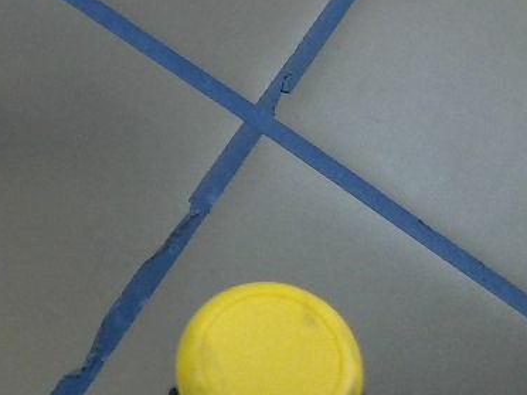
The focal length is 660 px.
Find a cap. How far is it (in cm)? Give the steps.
Pixel: (271, 364)
Opposite edges: (176, 373), (363, 373)
Span in the image = 363 − 176 = 187 px
Real span ≈ 3.9 cm
Depth = focal length × real span ÷ span in the image = 660 × 3.9 ÷ 187 = 13.8 cm
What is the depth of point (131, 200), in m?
0.270
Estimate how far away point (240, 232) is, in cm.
27.6
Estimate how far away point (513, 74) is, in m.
0.339
